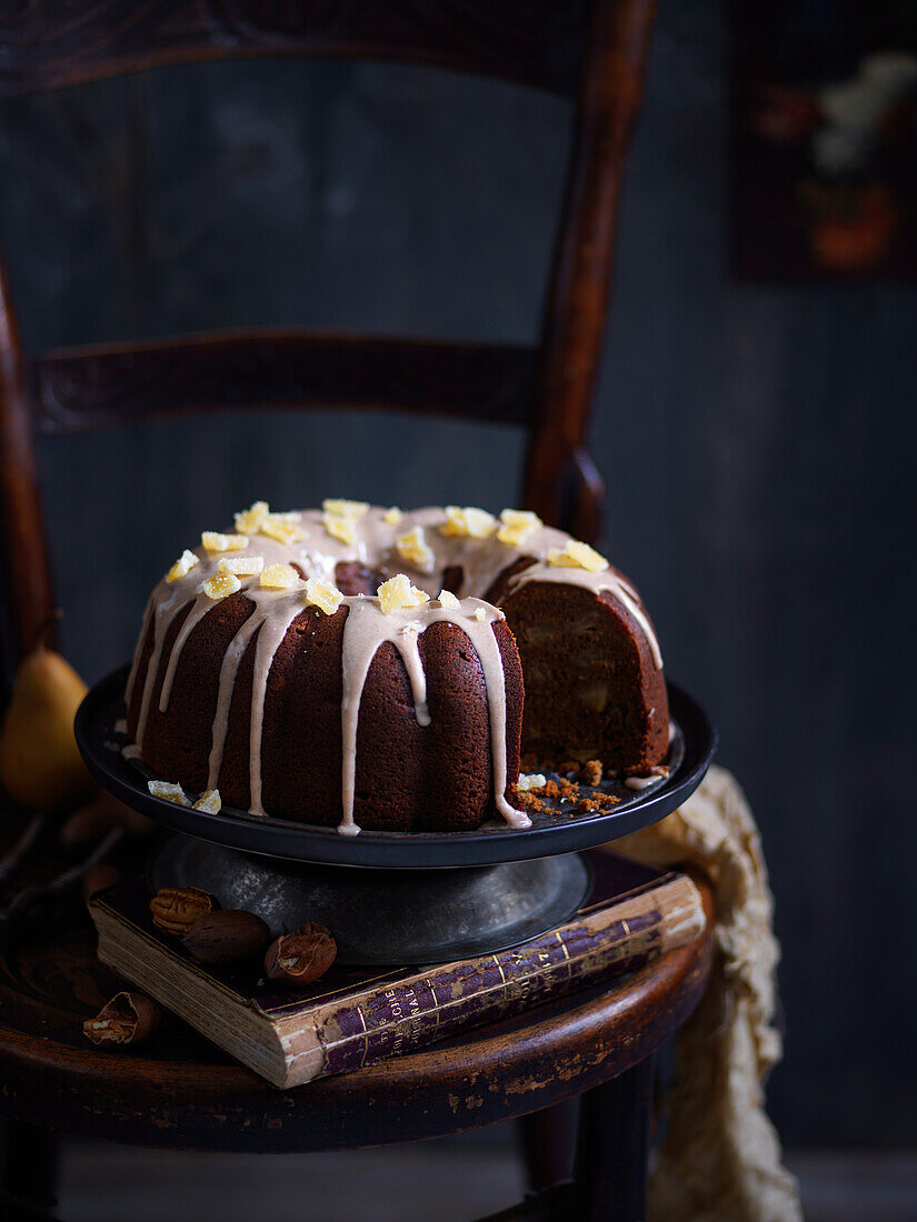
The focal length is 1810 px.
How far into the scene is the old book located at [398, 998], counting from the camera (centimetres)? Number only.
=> 77.2
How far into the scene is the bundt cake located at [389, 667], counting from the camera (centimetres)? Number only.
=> 78.8
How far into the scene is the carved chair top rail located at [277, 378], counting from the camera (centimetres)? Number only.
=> 111.6
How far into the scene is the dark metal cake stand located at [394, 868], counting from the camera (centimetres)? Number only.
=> 76.1
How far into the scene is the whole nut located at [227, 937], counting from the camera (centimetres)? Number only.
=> 77.9
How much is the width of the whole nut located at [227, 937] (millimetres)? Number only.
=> 22
